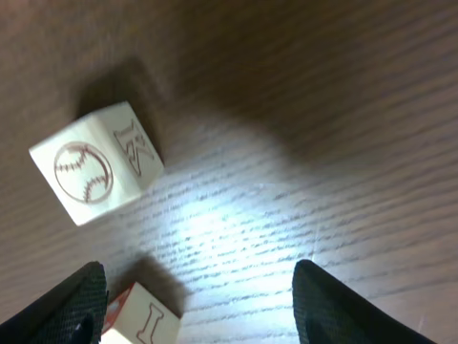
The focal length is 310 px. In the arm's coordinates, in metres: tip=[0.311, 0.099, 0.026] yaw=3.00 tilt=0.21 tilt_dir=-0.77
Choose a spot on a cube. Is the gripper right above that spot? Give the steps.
Cube: at (97, 159)
Spot straight below the gripper: (211, 224)
Error right in the image ≈ -0.033 m
Error up in the image ≈ 0.036 m
Image right, in the arm's axes = (cos(yaw), sin(yaw)) = (cos(3.00), sin(3.00)) = (-0.990, 0.141)
Image up, in the arm's axes = (-sin(yaw), cos(yaw)) = (-0.141, -0.990)
Move = error right · image right + error up · image up = -0.033 · (-0.990, 0.141) + 0.036 · (-0.141, -0.990) = (0.028, -0.040) m
Goal = tip + move = (0.311, 0.099) + (0.028, -0.040) = (0.339, 0.059) m
Length of the move = √(0.028² + (-0.040)²) = 0.049 m
Lined up (within 0.02 m)? 0.049 ≥ 0.02, so no
